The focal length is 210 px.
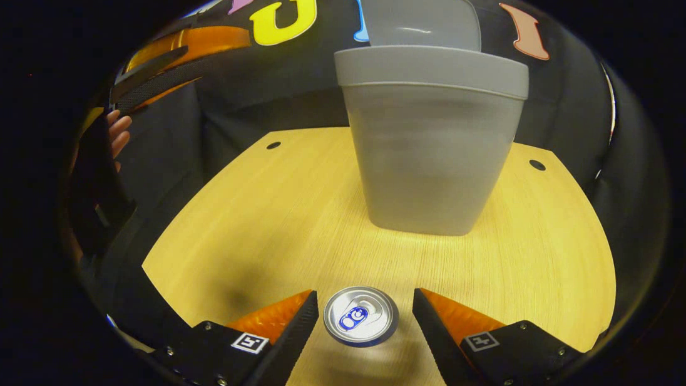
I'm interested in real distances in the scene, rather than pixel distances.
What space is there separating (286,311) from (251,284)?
0.20 m

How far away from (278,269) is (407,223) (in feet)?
0.68

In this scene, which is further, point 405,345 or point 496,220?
point 496,220

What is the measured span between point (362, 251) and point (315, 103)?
597mm

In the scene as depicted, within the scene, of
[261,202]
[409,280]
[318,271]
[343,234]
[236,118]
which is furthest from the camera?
[236,118]

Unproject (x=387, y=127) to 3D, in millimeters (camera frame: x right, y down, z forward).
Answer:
(42, -73, 181)

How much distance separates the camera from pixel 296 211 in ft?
1.19

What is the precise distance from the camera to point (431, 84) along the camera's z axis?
0.449 feet

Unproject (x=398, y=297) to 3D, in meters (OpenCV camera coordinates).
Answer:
(0.065, 0.144, 0.205)

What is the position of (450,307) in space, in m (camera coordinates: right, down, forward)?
(0.068, 0.084, 0.094)

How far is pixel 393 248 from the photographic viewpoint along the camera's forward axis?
0.867ft

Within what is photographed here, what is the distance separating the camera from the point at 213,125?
2.238 ft

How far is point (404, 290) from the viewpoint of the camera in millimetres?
211

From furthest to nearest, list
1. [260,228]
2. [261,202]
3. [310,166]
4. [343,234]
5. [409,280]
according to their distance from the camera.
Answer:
[310,166]
[261,202]
[260,228]
[343,234]
[409,280]

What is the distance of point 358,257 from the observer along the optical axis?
0.26m

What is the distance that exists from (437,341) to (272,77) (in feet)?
2.75

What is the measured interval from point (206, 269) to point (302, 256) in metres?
0.21

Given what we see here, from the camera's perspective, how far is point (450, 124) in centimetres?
15.5

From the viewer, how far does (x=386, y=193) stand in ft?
0.80

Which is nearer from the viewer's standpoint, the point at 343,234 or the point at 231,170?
the point at 343,234

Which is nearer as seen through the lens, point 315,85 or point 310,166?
point 310,166

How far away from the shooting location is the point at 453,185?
19.9 cm

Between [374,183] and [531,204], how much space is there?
0.34m
